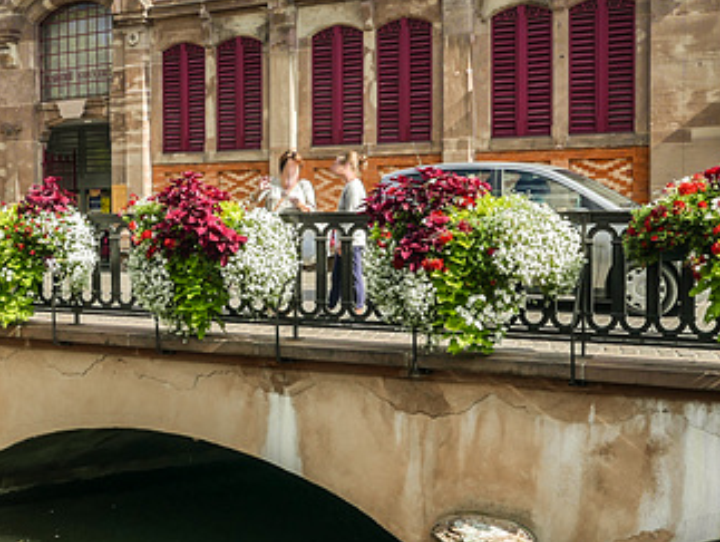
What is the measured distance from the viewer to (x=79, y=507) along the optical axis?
12.9 metres

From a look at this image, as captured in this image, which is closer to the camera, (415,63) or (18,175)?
(415,63)

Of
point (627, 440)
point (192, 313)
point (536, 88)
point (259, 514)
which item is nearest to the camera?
point (627, 440)

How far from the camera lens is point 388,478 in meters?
9.03

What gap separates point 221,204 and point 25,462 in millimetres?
5245

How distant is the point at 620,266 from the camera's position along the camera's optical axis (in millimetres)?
8148

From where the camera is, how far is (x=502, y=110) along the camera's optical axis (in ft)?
59.1

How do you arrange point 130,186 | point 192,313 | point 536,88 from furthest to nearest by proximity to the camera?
1. point 130,186
2. point 536,88
3. point 192,313

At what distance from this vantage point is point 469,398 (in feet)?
28.3

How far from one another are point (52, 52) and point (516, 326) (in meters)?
16.2

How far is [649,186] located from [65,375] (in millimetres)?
9804

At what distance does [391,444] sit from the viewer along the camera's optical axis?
29.5ft

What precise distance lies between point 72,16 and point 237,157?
511 centimetres

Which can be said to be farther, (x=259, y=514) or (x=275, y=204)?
(x=259, y=514)

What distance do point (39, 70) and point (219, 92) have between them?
15.5 feet

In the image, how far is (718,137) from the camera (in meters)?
16.4

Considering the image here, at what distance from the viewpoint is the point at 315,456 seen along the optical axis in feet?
30.7

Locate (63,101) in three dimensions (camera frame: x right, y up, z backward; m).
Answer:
(-6.10, 3.50, -21.98)

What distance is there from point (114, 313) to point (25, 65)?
502 inches

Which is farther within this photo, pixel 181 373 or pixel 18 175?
pixel 18 175

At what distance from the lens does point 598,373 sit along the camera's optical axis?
7.95 m

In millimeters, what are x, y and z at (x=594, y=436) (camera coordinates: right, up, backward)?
(1677, -1194, -8150)

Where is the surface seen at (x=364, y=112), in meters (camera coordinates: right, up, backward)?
(0.06, 2.73, -18.96)
